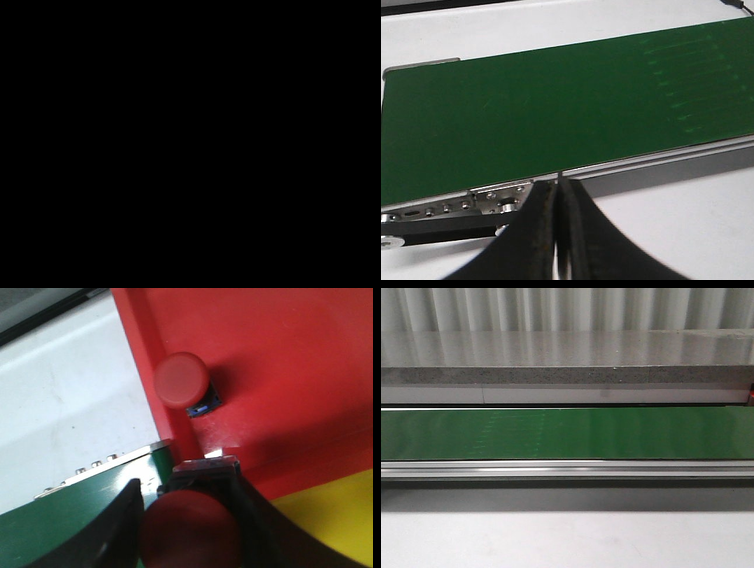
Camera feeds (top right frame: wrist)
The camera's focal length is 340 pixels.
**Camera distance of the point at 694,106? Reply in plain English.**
The estimated depth of the point at 694,106 from the camera is 33.1 centimeters.

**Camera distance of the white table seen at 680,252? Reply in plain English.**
The estimated depth of the white table seen at 680,252 from the camera is 32.9 centimeters.

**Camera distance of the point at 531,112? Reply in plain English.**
The estimated depth of the point at 531,112 from the camera is 32.3 centimeters.

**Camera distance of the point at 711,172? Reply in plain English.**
The estimated depth of the point at 711,172 from the camera is 37.1 centimeters.

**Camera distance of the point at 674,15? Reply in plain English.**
The estimated depth of the point at 674,15 from the camera is 51.2 centimeters.

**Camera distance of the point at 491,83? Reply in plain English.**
The estimated depth of the point at 491,83 from the camera is 34.2 centimeters.

